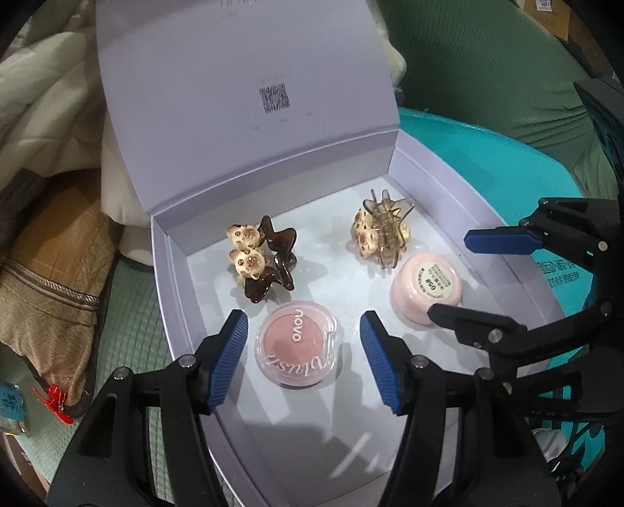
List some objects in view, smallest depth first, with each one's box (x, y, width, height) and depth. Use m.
- pink blush compact: [255, 301, 81, 86]; 0.135 m
- hair claw clip: [226, 216, 70, 87]; 0.140 m
- pink round jar: [390, 252, 71, 73]; 0.142 m

